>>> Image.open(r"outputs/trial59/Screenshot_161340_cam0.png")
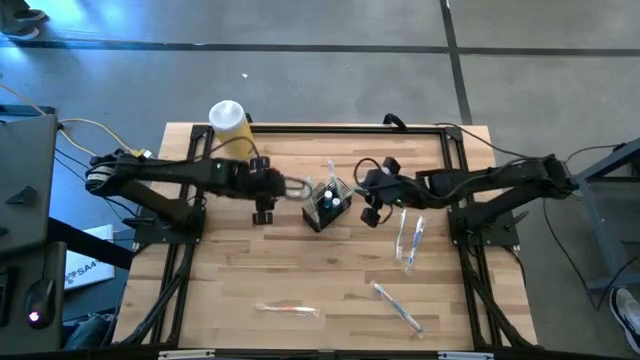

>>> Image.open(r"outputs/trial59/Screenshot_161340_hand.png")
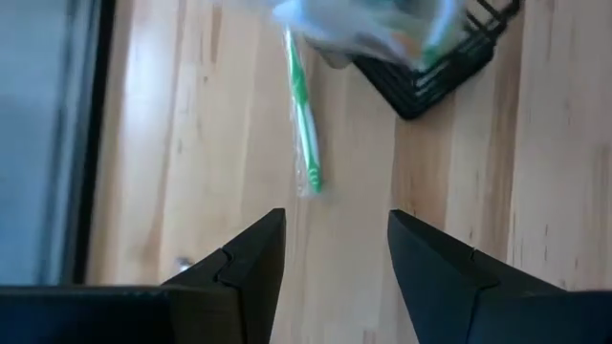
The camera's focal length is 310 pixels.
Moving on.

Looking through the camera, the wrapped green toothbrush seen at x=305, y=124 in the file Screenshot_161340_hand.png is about 27.6 cm away.
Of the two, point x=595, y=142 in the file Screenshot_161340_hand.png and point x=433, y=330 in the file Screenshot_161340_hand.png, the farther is point x=595, y=142 in the file Screenshot_161340_hand.png.
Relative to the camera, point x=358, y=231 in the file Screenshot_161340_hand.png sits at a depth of 26.1 cm.
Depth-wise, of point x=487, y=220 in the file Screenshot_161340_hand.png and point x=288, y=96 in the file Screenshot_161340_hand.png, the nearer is point x=487, y=220 in the file Screenshot_161340_hand.png.
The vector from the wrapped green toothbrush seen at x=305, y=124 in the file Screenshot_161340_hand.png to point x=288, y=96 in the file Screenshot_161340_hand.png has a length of 3.4 cm.
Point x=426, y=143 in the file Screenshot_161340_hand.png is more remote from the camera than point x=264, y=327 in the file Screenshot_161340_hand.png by 17.1 cm.
